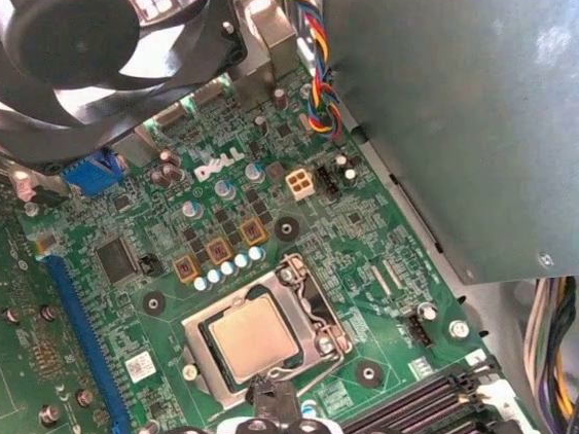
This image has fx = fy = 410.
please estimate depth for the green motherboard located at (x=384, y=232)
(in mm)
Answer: 194
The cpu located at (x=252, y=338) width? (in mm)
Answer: 33
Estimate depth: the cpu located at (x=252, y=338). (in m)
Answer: 0.190
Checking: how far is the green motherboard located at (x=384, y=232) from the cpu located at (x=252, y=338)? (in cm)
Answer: 8.0
